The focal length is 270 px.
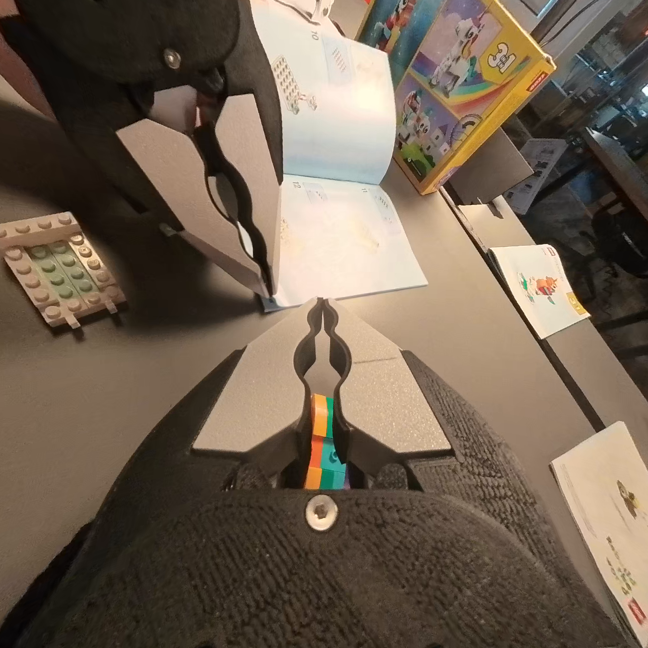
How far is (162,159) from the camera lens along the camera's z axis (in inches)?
4.50

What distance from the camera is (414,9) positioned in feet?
0.882

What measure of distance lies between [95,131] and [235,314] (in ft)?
0.331

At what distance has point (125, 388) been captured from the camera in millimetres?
133

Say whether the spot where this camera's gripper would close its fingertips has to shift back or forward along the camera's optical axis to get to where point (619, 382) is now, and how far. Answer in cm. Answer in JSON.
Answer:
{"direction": "forward", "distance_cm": 21.5}

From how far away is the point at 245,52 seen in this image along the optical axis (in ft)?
0.393

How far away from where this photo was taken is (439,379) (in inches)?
3.34

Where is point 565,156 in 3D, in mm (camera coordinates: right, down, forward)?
(3783, -2625, 4259)

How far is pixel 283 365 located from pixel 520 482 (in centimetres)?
6.7

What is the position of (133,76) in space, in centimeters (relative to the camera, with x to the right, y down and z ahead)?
(-7.0, -9.1, 10.0)

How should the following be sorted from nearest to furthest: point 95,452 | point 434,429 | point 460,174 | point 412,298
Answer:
1. point 434,429
2. point 95,452
3. point 412,298
4. point 460,174

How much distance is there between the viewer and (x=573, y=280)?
2247mm

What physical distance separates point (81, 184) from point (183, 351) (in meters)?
0.120

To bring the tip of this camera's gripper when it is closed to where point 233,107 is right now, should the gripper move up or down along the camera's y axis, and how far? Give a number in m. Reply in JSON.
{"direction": "up", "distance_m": 0.085}

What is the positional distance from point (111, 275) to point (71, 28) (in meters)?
0.094

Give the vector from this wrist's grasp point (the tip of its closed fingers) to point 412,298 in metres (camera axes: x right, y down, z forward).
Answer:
(0.083, -0.010, 0.100)

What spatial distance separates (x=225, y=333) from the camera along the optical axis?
165 millimetres

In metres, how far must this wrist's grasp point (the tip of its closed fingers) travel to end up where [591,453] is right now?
0.327

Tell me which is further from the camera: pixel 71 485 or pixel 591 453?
pixel 591 453

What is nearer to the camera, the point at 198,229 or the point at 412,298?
the point at 198,229

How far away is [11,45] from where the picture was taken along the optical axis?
8.5 centimetres

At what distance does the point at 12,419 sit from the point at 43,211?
110mm

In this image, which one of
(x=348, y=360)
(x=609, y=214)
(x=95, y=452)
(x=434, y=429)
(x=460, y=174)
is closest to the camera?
(x=434, y=429)

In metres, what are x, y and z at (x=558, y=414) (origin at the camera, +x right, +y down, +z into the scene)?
(0.241, 0.093, 0.279)

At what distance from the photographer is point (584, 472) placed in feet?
0.842

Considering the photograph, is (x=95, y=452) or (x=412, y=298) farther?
(x=412, y=298)

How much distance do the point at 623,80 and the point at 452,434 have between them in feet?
21.136
